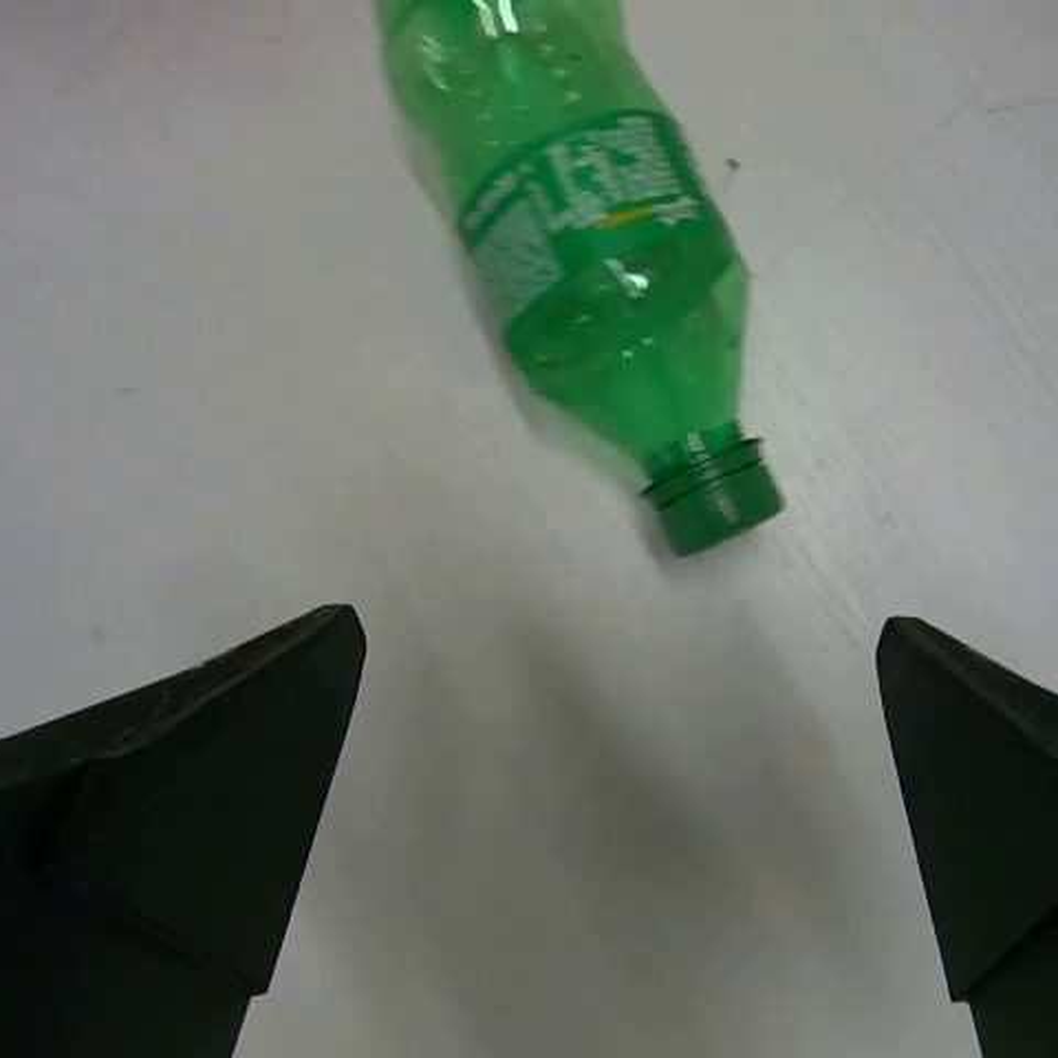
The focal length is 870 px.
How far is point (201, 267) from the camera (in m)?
0.247
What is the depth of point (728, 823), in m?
0.234
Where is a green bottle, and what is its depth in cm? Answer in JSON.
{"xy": [587, 243], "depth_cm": 18.4}
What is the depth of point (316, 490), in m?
0.243
